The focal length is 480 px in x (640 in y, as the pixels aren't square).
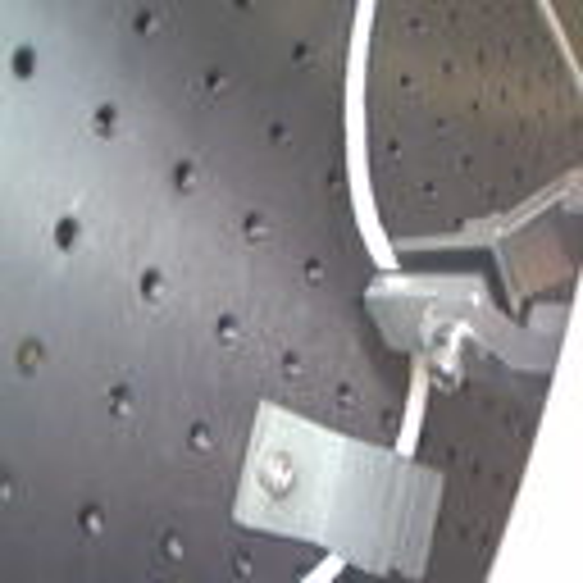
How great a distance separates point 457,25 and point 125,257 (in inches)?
7.02

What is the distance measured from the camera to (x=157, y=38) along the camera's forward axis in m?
0.124

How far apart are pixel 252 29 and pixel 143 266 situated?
66mm

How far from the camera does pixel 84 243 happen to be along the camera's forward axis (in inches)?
4.46

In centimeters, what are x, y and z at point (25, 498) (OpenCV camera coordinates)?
(-6.4, 3.7, 10.3)

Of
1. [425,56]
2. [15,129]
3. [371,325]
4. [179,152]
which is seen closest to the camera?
[15,129]

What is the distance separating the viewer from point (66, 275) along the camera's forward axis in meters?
0.111

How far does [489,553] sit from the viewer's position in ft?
0.749

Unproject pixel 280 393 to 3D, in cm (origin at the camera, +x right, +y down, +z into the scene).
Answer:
(-0.3, 2.3, 14.9)

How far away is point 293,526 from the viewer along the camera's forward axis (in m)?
0.148

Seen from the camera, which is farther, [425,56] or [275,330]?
[425,56]

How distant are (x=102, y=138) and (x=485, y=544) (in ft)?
0.737

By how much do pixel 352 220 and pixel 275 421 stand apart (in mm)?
59

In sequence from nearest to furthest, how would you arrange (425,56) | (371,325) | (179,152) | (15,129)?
1. (15,129)
2. (179,152)
3. (371,325)
4. (425,56)

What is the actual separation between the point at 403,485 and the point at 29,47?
0.139 meters

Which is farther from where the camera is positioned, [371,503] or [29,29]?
[371,503]

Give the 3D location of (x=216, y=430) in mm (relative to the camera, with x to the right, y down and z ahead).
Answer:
(-21, 29, 135)

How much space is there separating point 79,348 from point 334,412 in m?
0.086

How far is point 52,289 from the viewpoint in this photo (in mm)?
109

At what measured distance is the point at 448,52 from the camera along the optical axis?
205mm

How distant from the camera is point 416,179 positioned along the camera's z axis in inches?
7.44

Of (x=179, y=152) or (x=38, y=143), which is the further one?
(x=179, y=152)

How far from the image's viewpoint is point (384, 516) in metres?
0.138
